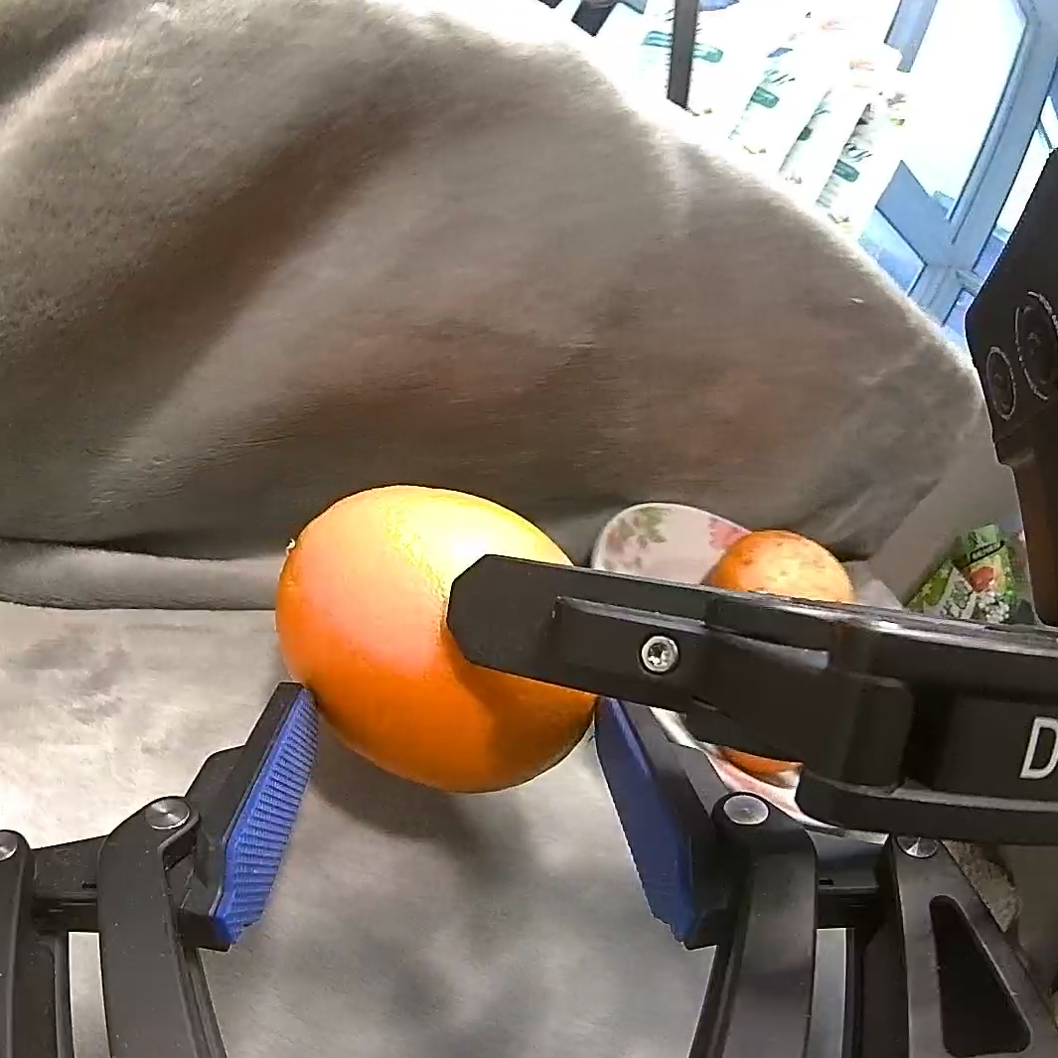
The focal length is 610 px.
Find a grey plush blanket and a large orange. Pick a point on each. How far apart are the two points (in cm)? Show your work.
Grey plush blanket: pixel (97, 235), depth: about 10.1 cm
Large orange: pixel (368, 576), depth: about 11.5 cm
Offset in the image plane: about 9.2 cm
Depth offset = 11.5 - 10.1 = 1.4 cm
Straight-line distance = sqrt(offset in the image plane^2 + depth offset^2) = sqrt(9.2^2 + 1.4^2) = 9.3 cm
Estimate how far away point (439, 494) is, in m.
0.133
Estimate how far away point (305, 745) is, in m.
0.111
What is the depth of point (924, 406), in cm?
31.1
